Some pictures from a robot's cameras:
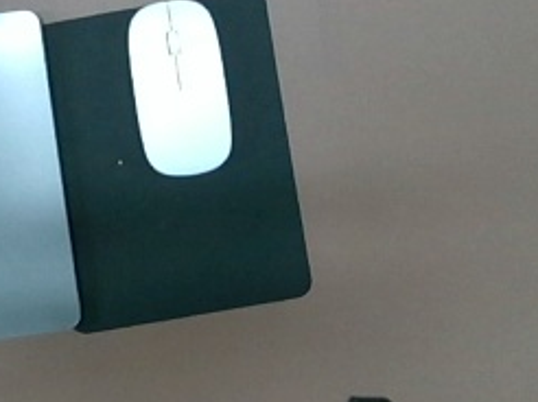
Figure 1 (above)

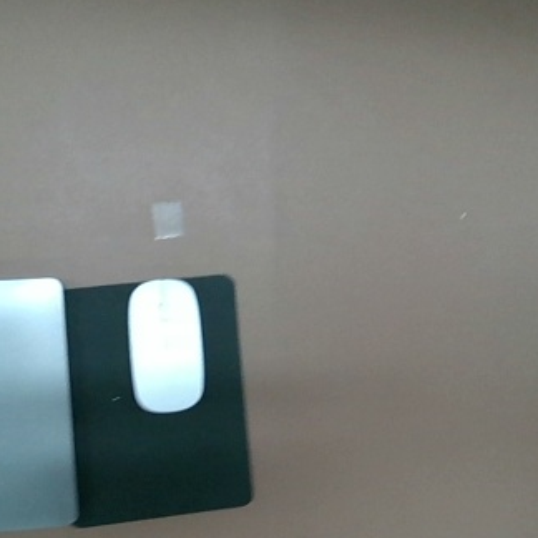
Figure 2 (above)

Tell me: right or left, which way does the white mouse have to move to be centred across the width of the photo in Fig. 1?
right
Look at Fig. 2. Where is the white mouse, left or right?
left
